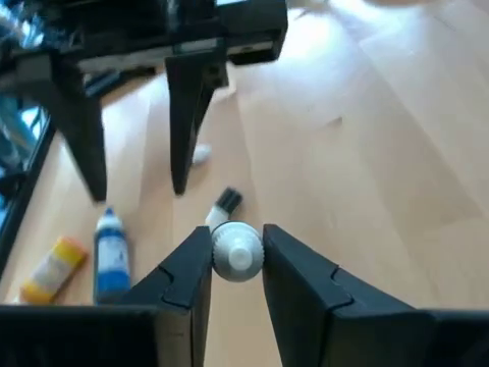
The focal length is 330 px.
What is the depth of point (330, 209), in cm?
26.3
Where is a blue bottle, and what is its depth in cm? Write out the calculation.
Position in the image: (110, 266)
Endpoints: (95, 255), (127, 255)
Size in the image = 127 − 95 = 32 px
Real size ≈ 3.1 cm
Distance from the camera = focal length × real size ÷ size in the image = 330 × 3.1 ÷ 32 = 32.0 cm
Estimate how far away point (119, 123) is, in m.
0.545
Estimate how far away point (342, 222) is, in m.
0.251
